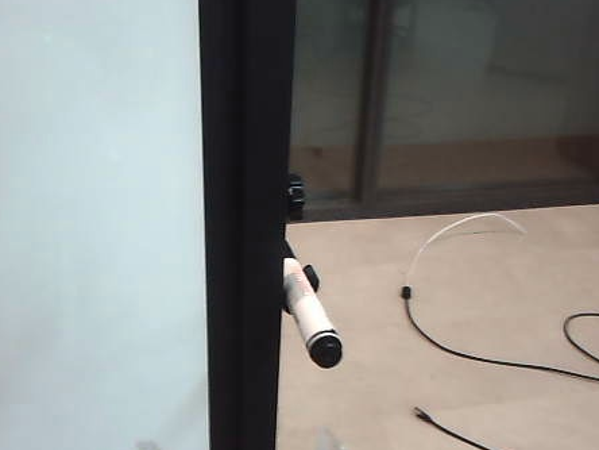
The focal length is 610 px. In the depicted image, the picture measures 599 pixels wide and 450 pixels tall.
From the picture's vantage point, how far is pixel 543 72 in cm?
204.1

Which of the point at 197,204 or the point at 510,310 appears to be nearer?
the point at 197,204

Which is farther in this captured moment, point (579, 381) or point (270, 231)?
point (579, 381)

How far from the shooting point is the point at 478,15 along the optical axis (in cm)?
189.4

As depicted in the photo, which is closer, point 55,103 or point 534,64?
point 55,103

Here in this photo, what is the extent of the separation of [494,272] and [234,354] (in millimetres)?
1693

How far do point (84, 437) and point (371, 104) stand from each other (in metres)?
1.728

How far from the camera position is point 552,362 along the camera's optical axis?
60.08 inches

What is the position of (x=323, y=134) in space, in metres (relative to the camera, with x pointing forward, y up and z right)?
(1.998, 0.295, 0.077)

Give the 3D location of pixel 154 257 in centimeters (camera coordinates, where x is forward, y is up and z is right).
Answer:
(29.1, -1.5, -6.9)

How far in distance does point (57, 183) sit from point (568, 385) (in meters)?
1.462

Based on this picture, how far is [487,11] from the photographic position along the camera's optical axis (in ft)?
6.210

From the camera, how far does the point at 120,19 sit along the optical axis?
0.782 ft

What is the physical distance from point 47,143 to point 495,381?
139.3 centimetres

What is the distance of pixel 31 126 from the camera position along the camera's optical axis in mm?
249

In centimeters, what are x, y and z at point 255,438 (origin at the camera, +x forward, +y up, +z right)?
(34.5, -12.0, -2.5)

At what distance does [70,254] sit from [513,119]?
2.044 metres

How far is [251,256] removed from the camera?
0.286 metres

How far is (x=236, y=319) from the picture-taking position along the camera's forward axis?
0.310m

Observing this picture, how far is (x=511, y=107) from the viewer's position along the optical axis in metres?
2.082

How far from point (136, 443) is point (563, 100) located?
210.0 cm

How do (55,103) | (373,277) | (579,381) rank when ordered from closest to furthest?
(55,103) < (579,381) < (373,277)

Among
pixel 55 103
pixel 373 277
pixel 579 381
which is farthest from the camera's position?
pixel 373 277
